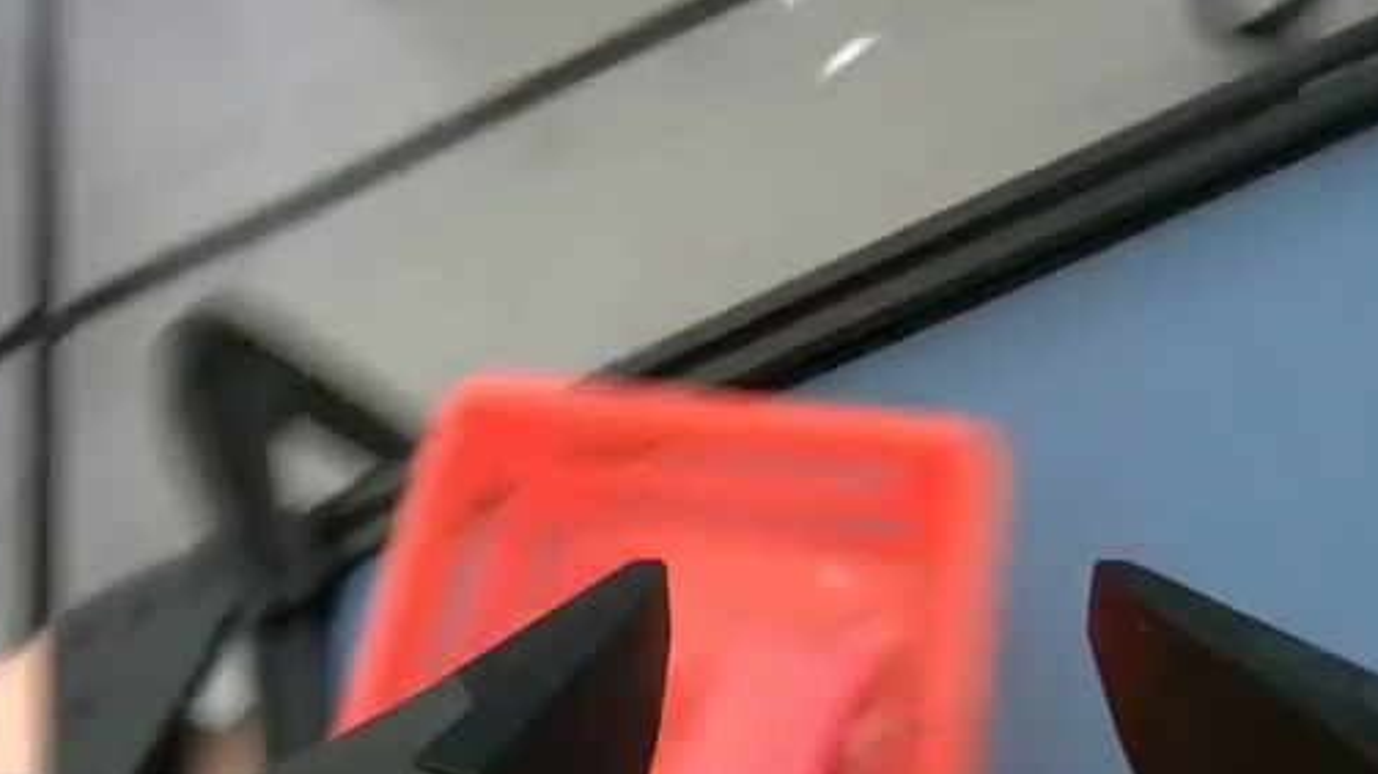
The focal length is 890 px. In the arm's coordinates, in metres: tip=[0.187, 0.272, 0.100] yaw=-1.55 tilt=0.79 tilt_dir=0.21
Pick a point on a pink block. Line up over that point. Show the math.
Pink block: pixel (780, 734)
Going straight down, the gripper lands at: (919, 692)
Offset right in the image ≈ -0.028 m
Offset up in the image ≈ -0.005 m
Image right, in the arm's axes = (cos(yaw), sin(yaw)) = (cos(-1.55), sin(-1.55)) = (0.021, -1.000)
Image up, in the arm's axes = (-sin(yaw), cos(yaw)) = (1.000, 0.021)
Move = offset right * image right + offset up * image up = -0.028 * (0.021, -1.000) + (-0.005) * (1.000, 0.021) = (-0.006, 0.028) m
New position = tip + move = (0.187, 0.272) + (-0.006, 0.028) = (0.181, 0.300) m
Distance to move = sqrt((-0.006)^2 + 0.028^2) = 0.029 m
Lined up to begin with (within 0.02 m)? 0.029 >= 0.02, so no
